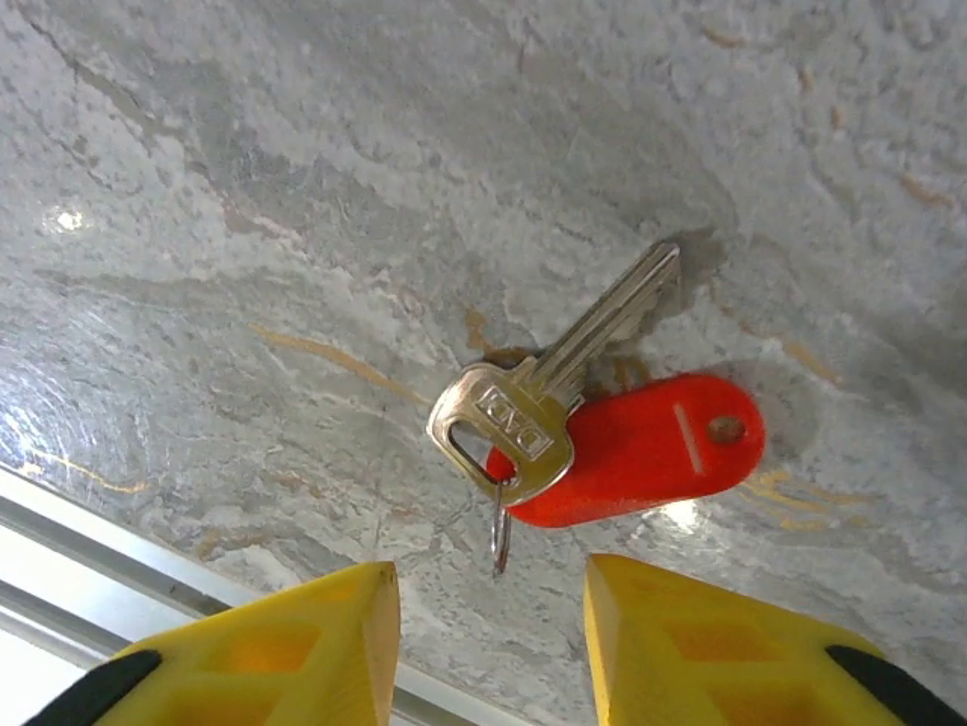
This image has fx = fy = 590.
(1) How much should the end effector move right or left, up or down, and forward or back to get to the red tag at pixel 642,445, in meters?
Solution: right 0.026 m, up 0.017 m, forward 0.015 m
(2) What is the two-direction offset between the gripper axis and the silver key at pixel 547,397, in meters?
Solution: right 0.009 m, up 0.024 m
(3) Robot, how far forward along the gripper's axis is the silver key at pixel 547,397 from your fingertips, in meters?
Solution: 0.018 m
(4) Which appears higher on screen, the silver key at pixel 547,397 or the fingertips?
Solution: the silver key at pixel 547,397
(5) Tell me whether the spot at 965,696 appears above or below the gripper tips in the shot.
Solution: below
